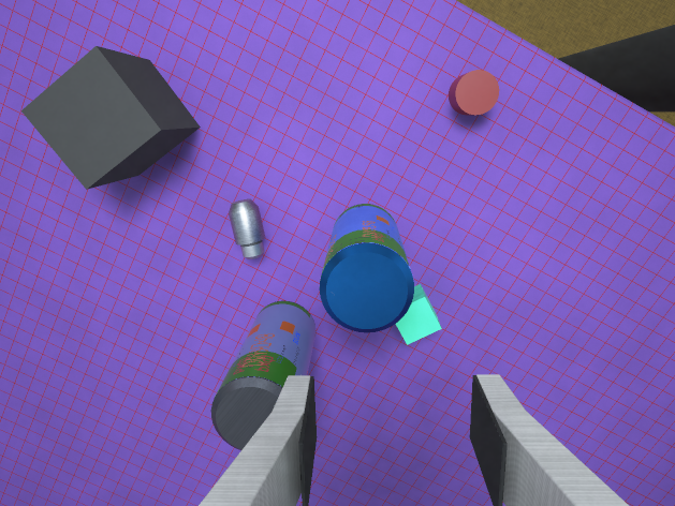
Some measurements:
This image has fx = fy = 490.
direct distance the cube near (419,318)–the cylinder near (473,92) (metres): 0.171
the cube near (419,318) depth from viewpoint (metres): 0.386
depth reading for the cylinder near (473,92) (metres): 0.340
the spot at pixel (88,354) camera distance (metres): 0.442
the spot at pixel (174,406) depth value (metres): 0.453
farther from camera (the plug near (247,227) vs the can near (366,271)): plug
